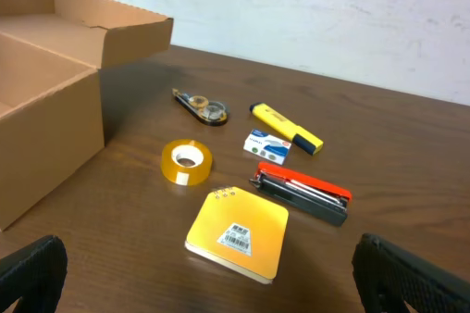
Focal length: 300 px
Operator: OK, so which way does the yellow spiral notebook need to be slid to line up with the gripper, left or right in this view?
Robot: Left.
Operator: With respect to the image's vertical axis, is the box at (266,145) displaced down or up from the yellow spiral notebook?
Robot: Up.
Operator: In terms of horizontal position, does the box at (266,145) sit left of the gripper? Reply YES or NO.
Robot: NO.
